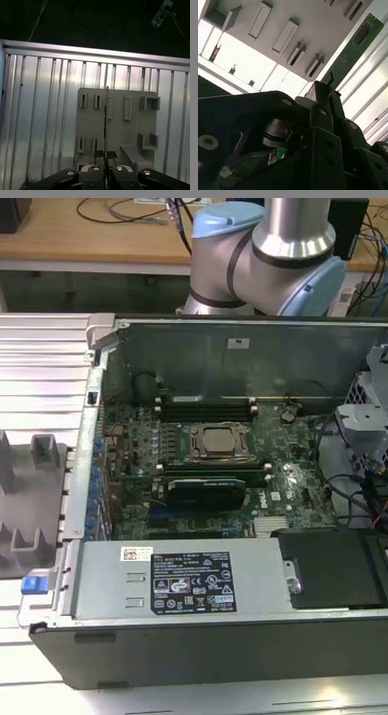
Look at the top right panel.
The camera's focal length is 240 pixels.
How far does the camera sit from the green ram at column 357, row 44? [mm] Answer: The camera is 160 mm from the green ram at column 357, row 44.
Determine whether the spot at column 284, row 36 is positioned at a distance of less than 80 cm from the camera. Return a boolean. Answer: true
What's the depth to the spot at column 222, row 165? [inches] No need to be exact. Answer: I'd say 3 in.
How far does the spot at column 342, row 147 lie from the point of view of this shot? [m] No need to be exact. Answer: I'd say 0.12 m.
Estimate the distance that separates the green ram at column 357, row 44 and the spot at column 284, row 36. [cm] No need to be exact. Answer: About 23 cm.
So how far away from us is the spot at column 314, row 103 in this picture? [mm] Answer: It's about 138 mm away.
